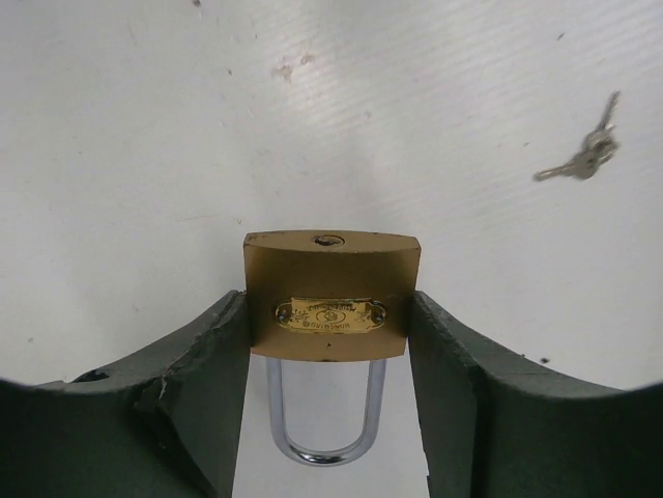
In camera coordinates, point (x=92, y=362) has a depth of ten inches.
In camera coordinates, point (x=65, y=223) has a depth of nine inches.
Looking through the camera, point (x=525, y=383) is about three inches away.
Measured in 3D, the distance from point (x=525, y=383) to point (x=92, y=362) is ten inches.
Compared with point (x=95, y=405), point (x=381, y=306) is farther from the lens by three inches.
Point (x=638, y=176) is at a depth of nine inches.
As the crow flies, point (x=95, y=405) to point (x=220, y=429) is two inches.
